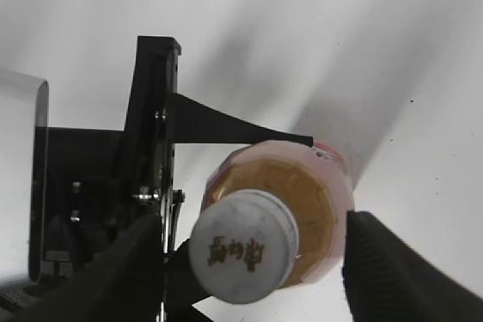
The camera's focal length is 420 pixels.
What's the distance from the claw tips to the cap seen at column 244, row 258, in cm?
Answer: 0.6
